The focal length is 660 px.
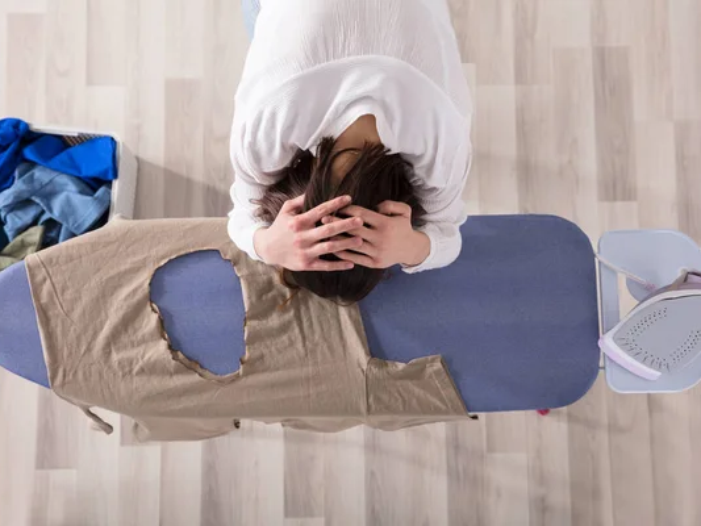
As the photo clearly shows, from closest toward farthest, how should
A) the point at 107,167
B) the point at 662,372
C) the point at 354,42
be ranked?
the point at 354,42, the point at 662,372, the point at 107,167

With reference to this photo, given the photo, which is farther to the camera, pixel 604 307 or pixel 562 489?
pixel 562 489

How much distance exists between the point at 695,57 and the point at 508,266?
45.9 inches

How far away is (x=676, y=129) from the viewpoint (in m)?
1.99

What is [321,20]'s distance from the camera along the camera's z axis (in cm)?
80

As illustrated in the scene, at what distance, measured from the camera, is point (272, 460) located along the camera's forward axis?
184 cm

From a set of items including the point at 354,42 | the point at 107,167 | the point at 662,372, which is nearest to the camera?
the point at 354,42

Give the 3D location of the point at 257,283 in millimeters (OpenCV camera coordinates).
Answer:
(-187, 41, 1318)

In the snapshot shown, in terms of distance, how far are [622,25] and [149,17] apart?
1429 mm

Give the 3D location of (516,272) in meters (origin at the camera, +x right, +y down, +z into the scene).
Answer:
(0.34, 0.02, 1.35)

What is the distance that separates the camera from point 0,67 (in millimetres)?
1959

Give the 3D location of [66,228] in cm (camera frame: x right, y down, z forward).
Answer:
(-72, -9, 165)

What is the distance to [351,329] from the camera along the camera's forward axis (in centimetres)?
130

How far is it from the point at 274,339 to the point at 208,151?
2.75 ft

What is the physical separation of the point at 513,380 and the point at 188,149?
3.80 ft

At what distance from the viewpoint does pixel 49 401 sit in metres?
1.86

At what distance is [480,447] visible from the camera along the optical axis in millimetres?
1863

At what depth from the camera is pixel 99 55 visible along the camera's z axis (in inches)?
77.2

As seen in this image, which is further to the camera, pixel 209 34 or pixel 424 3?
pixel 209 34

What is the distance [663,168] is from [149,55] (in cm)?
157

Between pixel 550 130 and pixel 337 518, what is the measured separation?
1279mm

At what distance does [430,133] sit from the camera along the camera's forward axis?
0.86 metres
